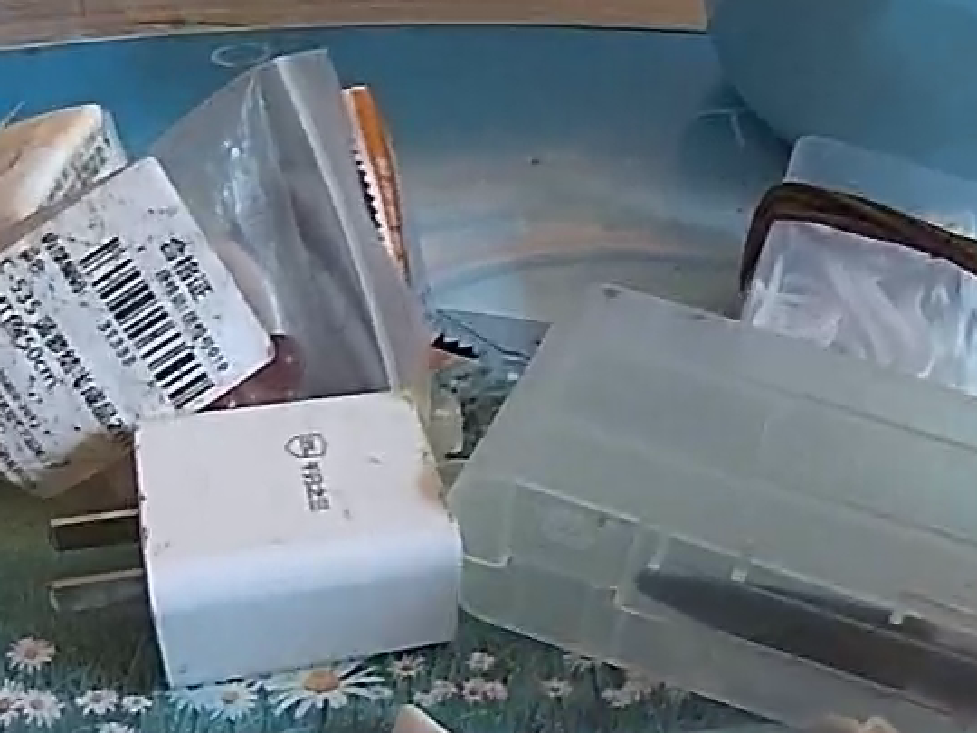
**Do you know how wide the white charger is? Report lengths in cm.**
The estimated width of the white charger is 4.3 centimeters.

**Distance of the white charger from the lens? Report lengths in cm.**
The z-distance from the camera to the white charger is 15.2 centimeters.

